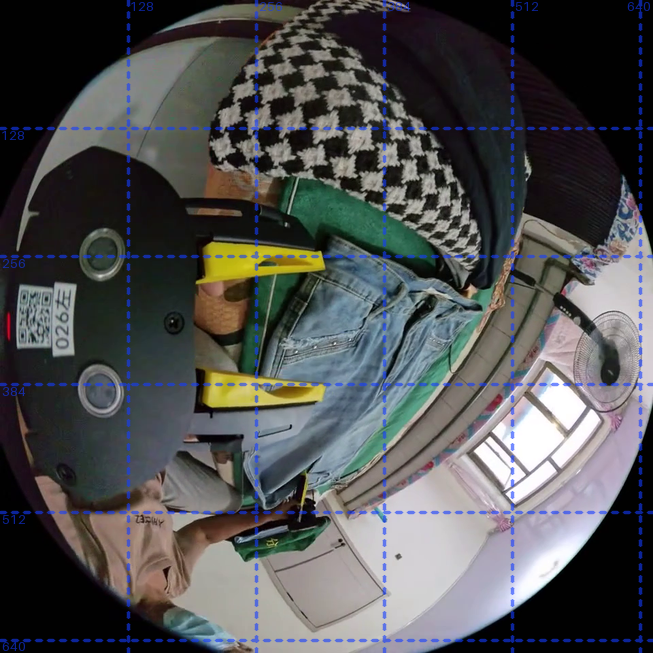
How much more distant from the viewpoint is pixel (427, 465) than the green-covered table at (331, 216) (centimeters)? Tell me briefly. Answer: By about 106.7 centimeters.
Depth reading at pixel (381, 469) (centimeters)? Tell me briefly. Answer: Depth: 168.1 centimeters.
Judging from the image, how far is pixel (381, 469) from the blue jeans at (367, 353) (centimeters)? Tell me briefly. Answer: Close to 205.8 centimeters.
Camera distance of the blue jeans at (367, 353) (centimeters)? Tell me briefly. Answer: It's about 35.0 centimeters away.
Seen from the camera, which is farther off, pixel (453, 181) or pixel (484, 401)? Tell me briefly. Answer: Probably pixel (484, 401).
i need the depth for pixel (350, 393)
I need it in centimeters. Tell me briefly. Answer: That's 40.6 centimeters.
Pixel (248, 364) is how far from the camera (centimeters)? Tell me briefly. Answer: Maybe 26.8 centimeters.
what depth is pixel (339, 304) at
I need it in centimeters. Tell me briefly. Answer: That's 23.3 centimeters.
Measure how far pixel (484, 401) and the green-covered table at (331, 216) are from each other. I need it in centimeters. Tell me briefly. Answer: My estimate is 153.5 centimeters.
